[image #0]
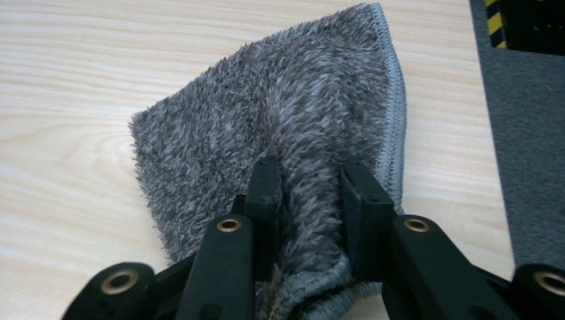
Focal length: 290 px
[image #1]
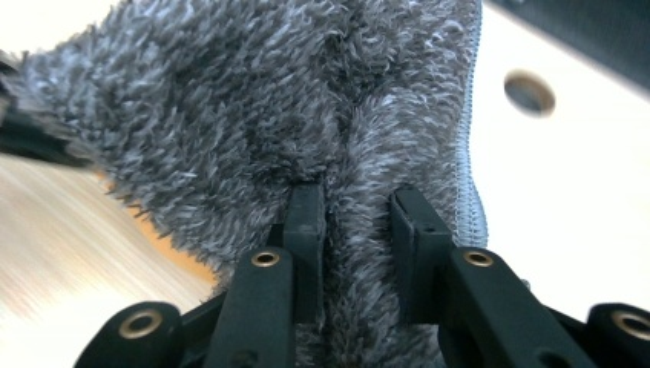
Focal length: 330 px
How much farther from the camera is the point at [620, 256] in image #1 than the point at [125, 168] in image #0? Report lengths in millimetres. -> 83 mm
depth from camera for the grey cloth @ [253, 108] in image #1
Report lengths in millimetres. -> 90 mm
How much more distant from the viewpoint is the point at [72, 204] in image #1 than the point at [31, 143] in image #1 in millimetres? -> 112 mm
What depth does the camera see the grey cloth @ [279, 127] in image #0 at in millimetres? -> 109 mm
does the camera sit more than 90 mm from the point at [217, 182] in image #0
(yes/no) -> yes
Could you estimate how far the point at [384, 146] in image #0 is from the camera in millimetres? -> 116 mm
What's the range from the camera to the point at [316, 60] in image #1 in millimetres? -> 93 mm
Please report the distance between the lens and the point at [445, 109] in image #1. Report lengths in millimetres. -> 104 mm
